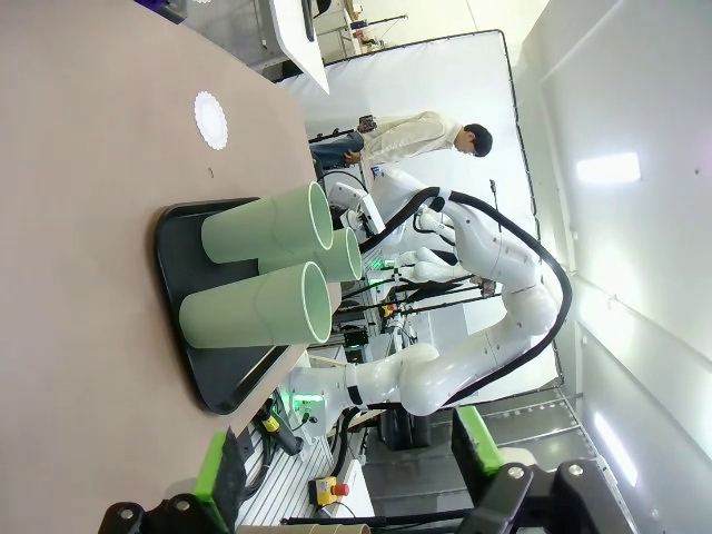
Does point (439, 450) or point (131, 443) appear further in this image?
point (439, 450)

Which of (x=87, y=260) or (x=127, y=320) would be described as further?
(x=127, y=320)

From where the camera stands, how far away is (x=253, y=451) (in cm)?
76.7

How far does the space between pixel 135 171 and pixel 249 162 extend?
329 millimetres

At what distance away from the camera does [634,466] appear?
2557mm

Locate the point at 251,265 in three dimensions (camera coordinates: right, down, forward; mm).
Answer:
(-155, -17, 634)

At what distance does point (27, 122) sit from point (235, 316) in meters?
0.27

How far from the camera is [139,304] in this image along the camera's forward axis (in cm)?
36.6

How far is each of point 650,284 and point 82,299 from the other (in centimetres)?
320.8

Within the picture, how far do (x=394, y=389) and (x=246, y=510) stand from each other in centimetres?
43.4

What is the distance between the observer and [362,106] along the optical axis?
119.80 inches

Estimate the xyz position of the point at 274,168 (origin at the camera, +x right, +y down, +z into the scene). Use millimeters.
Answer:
(-157, -227, 822)

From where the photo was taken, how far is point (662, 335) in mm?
2263

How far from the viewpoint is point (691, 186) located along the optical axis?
5.858ft

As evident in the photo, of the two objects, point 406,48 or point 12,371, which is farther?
point 406,48

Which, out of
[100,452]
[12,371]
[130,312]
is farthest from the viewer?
[130,312]

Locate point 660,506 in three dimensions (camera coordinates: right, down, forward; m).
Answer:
(2.476, 1.834, 2.114)

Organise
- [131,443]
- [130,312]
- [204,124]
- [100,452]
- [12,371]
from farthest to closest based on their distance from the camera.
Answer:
[204,124] > [130,312] > [131,443] > [100,452] > [12,371]

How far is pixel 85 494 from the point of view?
0.24 m

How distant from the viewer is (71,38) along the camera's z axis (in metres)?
0.28

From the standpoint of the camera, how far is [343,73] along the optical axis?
2.92m

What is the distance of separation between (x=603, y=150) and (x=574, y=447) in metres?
2.67

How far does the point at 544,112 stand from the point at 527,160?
52.5cm
